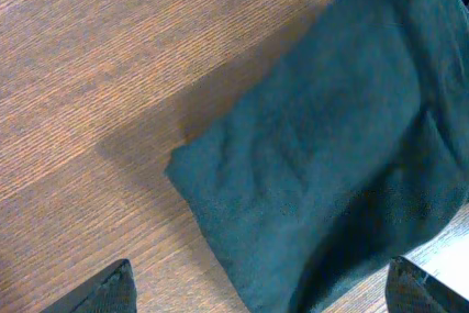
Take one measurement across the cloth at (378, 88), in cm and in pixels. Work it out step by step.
Real size ≈ 18.5 cm
Endpoints: (329, 6), (453, 214)
Size in pixels = √((453 - 329)² + (214 - 6)²) = 242 px
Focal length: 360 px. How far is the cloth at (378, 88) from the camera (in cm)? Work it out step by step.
Distance from the camera = focal length · real size / size in pixels = 360 · 18.5 / 242 = 27.5 cm
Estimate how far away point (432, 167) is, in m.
0.268
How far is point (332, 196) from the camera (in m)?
0.271
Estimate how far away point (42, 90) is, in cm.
26.9
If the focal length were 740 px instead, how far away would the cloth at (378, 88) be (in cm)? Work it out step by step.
Distance from the camera = focal length · real size / size in pixels = 740 · 18.5 / 242 = 56.6 cm
